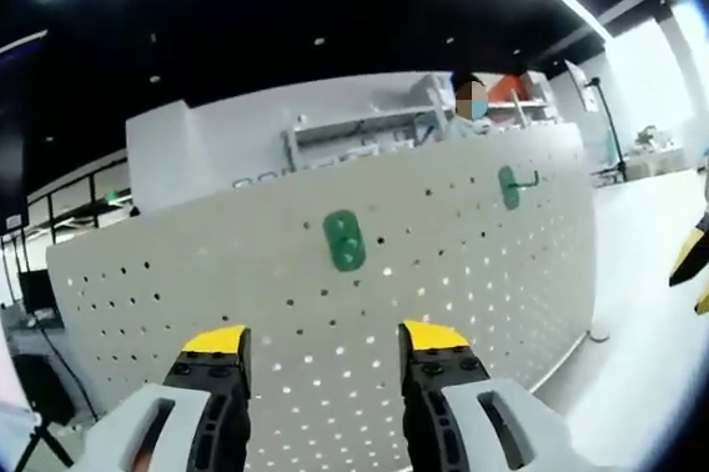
Which is farther from the spot the photo was taken from, the white pegboard or the hook? The hook.
What's the actual width across the green mounting plate (mm)? 25mm.
How much length does the green mounting plate have (mm)? 46mm.
Give me the depth of the green mounting plate. Measure in mm. 193mm.
